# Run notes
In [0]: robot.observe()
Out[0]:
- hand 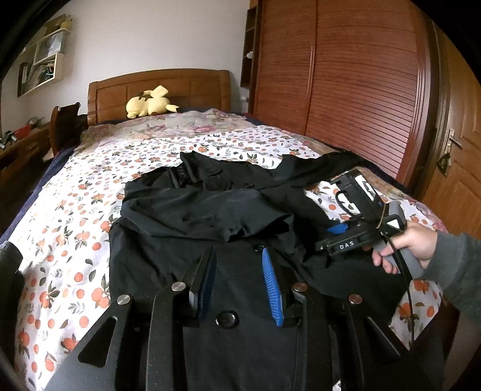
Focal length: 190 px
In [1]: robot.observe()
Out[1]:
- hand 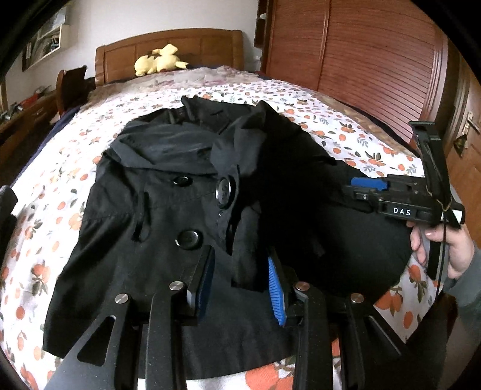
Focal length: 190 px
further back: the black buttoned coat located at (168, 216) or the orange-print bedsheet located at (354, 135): The orange-print bedsheet.
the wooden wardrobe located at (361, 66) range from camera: 24.4 in.
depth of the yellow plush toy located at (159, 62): 42.6 in.
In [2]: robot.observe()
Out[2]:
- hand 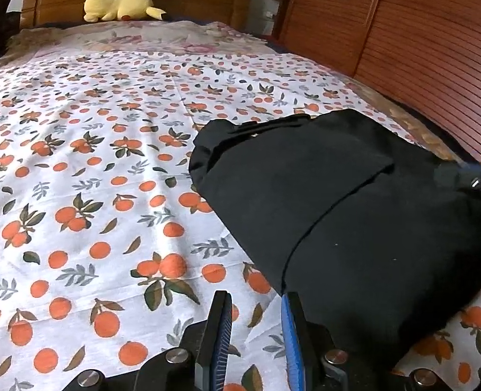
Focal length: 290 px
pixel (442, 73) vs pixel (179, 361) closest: Pixel (179, 361).
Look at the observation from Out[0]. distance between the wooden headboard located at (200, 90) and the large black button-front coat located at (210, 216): 65.2 in.
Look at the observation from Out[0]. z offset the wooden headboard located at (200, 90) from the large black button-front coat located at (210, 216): 46.9 in.
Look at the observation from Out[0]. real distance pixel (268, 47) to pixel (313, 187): 65.0 in.
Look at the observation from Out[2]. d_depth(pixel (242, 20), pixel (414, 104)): 29.6 in.
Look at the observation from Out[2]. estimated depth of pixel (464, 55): 25.5 in.
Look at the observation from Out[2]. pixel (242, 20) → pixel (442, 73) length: 51.1 in.
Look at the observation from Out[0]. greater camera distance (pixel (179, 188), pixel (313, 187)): Pixel (313, 187).
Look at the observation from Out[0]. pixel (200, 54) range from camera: 55.4 in.
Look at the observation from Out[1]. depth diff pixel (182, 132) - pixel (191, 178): 3.5 in.
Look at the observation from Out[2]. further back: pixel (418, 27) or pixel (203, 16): Pixel (203, 16).
